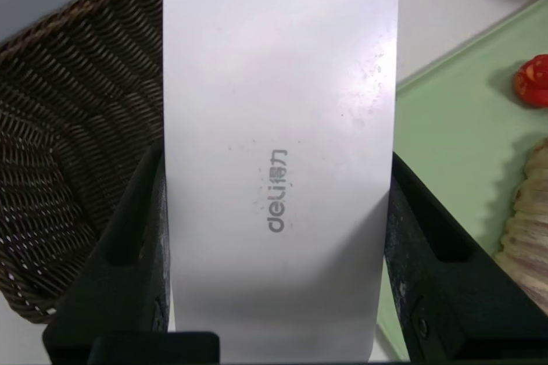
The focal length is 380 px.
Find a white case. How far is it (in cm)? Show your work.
Location: (280, 18)
Opposite edges: (165, 157), (391, 157)
Span in pixels = 391 - 165 = 226 px
Actual span ≈ 6.6 cm
Depth = focal length * actual span / span in pixels = 380 * 6.6 / 226 = 11.1 cm
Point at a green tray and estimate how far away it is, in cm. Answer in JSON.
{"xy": [468, 133], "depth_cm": 33.0}
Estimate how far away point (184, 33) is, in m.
0.106
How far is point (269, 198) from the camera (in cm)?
11.1
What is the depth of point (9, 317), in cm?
34.5
